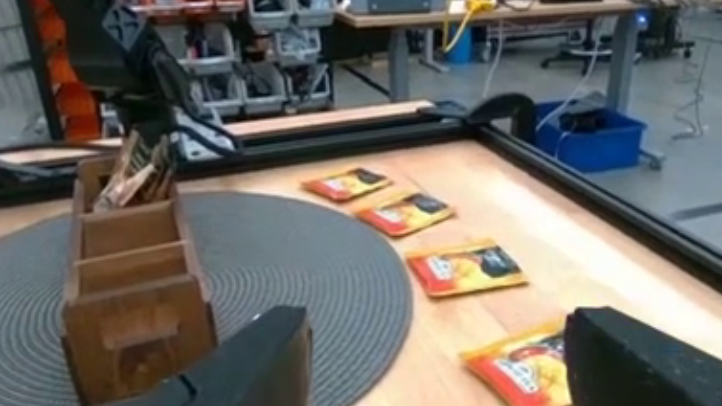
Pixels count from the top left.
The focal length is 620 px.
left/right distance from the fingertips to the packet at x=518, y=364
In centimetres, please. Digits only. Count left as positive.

-7.0

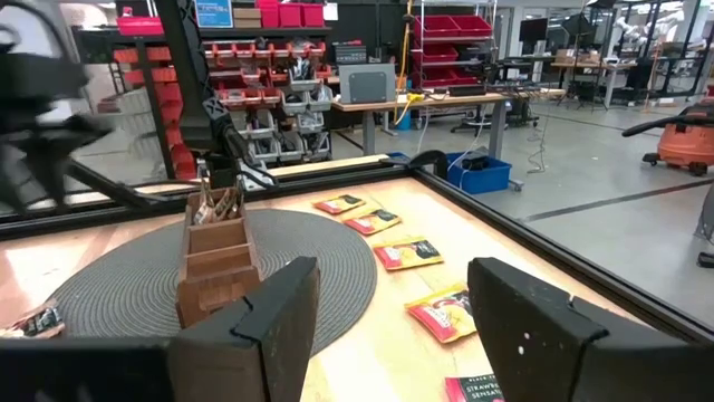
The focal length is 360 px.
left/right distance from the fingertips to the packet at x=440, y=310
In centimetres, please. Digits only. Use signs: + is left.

-7.0

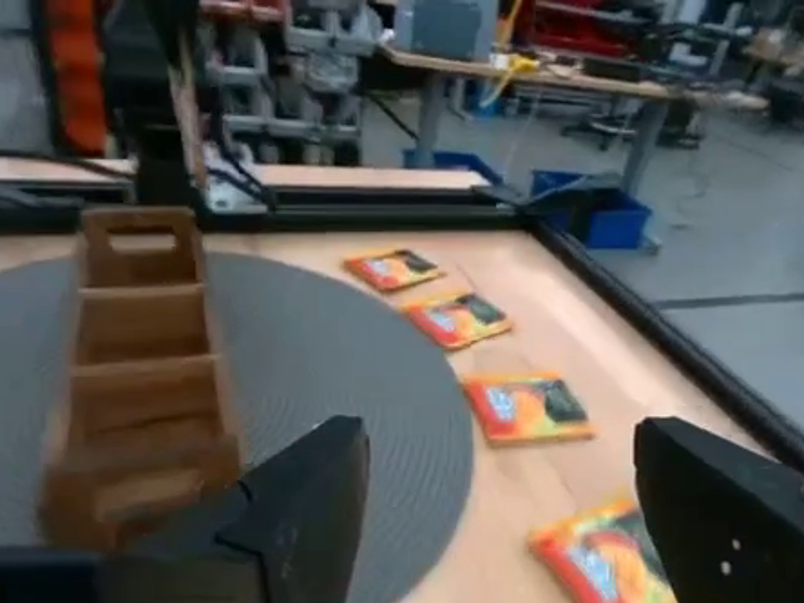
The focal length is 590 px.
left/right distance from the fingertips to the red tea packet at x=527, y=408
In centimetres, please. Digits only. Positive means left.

-4.4

